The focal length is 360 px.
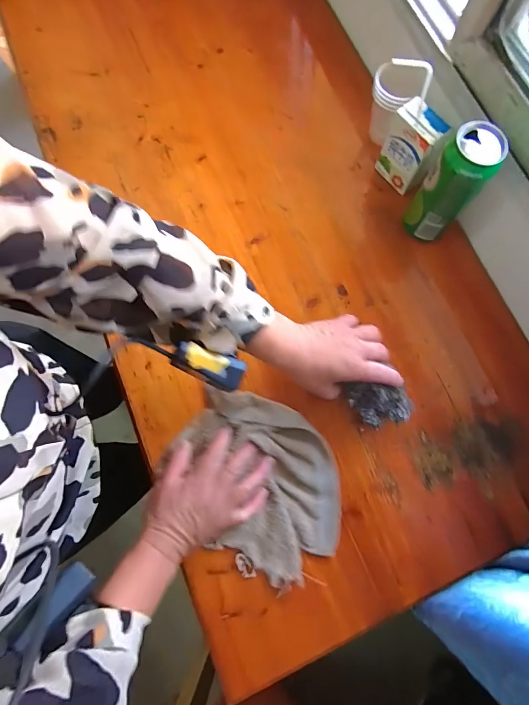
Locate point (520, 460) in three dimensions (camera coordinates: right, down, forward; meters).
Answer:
(0.335, 0.138, 0.445)

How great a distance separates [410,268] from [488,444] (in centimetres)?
26.7

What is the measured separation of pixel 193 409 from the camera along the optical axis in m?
0.496

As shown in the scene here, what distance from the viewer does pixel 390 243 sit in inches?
20.83

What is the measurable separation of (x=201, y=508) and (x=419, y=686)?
1.127 m

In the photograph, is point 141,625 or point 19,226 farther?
point 141,625

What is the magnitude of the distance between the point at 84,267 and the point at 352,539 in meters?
0.422

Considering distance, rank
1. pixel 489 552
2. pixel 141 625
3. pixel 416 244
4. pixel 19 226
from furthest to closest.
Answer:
pixel 416 244 > pixel 489 552 > pixel 141 625 > pixel 19 226

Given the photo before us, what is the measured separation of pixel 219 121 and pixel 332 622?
2.333 feet

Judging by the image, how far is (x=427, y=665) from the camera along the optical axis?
3.578 ft

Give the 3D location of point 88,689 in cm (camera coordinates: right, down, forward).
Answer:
(-13.7, 26.6, 31.1)

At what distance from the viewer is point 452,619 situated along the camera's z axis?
356 mm

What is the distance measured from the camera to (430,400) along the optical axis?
479 mm

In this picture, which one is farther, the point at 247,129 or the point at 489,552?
the point at 247,129

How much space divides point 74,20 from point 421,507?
0.941 m

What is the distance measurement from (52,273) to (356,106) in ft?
1.906

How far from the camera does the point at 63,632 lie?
34.1 centimetres

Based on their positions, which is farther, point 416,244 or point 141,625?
point 416,244

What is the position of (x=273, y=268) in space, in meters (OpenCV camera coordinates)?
(0.016, -0.127, 0.526)

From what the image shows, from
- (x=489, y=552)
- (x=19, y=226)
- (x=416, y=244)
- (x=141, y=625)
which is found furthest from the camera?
(x=416, y=244)

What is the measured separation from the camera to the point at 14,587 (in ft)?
1.085

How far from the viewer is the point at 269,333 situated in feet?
1.173

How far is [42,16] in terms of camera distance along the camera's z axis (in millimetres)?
614
